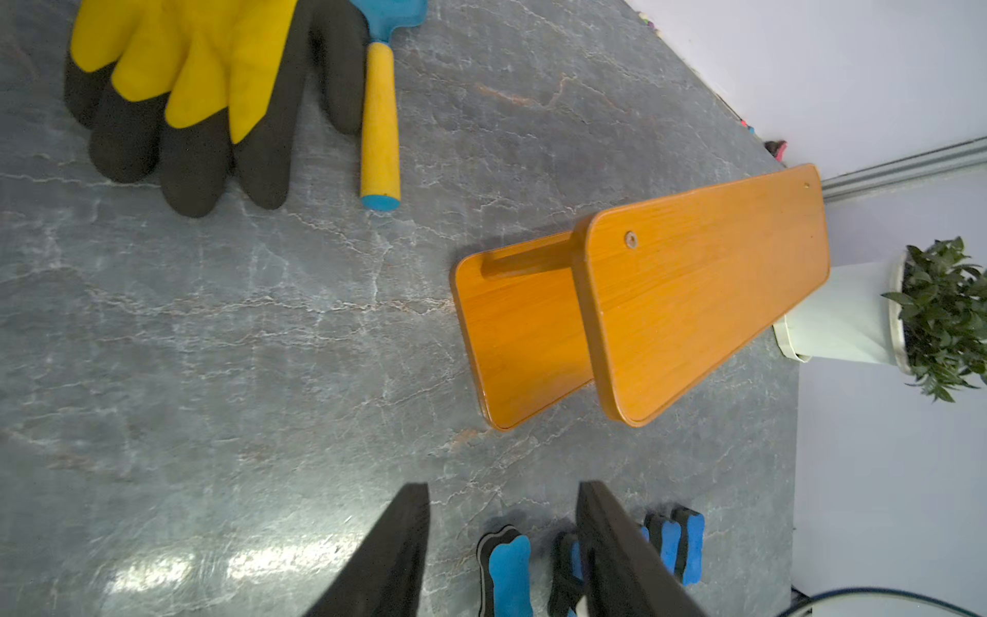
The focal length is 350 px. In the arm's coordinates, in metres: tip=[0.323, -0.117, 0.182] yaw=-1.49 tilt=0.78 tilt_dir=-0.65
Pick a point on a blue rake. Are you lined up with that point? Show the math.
Blue rake: at (380, 118)
Going straight down, the gripper lands at: (362, 404)
Gap right in the picture ≈ 0.000 m
Gap up in the picture ≈ 0.174 m
Picture right, in the arm's axes = (cos(yaw), sin(yaw)) = (cos(-1.49), sin(-1.49)) = (0.081, -0.997)
Picture up, in the arm's axes = (-sin(yaw), cos(yaw)) = (0.997, 0.081)
Move = gap right × picture right + gap up × picture up = 0.000 × (0.081, -0.997) + 0.174 × (0.997, 0.081) = (0.173, 0.014) m
Goal = tip + move = (0.323, -0.117) + (0.173, 0.014) = (0.496, -0.103) m
Distance to move = √(0.173² + 0.014²) = 0.174 m
Lined up (within 0.02 m)? 0.174 ≥ 0.02, so no
